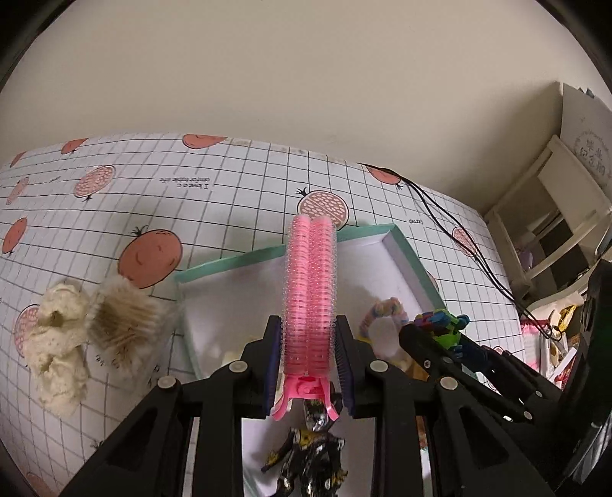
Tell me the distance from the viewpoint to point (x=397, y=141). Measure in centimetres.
36.2
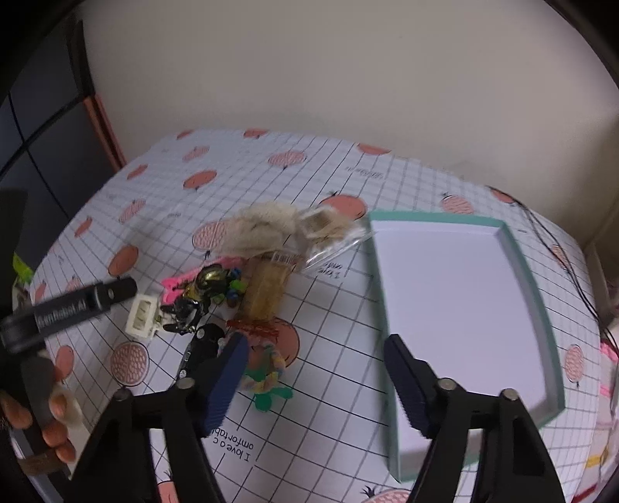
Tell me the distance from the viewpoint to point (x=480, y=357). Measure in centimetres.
20.0
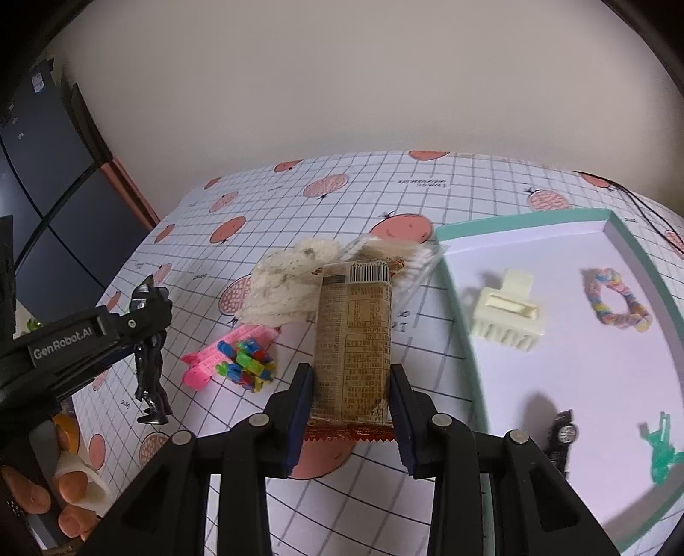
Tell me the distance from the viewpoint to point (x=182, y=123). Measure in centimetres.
57.9
